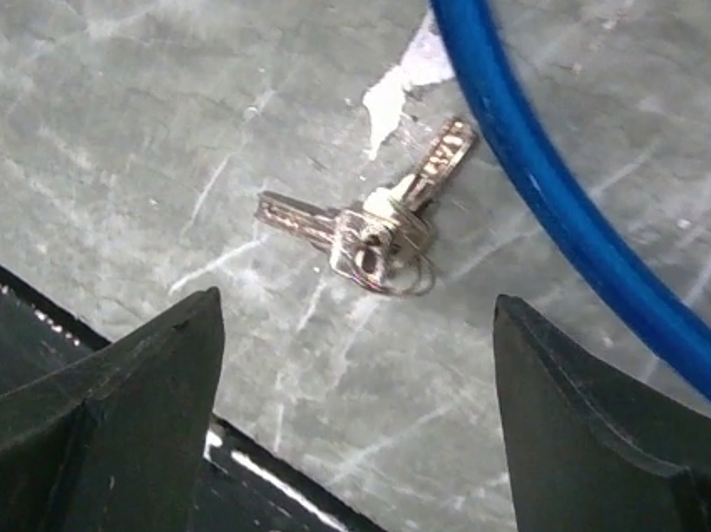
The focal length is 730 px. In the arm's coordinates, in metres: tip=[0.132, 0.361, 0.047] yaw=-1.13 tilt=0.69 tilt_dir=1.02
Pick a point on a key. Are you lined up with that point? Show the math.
Key: pixel (372, 219)
Going straight down, the gripper lands at: (419, 253)
Gap right in the image ≈ -0.012 m
Gap up in the image ≈ 0.007 m
Image right, in the arm's axes = (cos(yaw), sin(yaw)) = (cos(-1.13), sin(-1.13)) = (0.427, -0.904)
Image up, in the arm's axes = (-sin(yaw), cos(yaw)) = (0.904, 0.427)
Move = gap right × image right + gap up × image up = -0.012 × (0.427, -0.904) + 0.007 × (0.904, 0.427) = (0.001, 0.014) m
Goal = tip + move = (0.132, 0.361) + (0.001, 0.014) = (0.133, 0.375) m
Length of the move = √(0.001² + 0.014²) = 0.014 m
Lined up (within 0.02 m)? 0.014 < 0.02, so yes
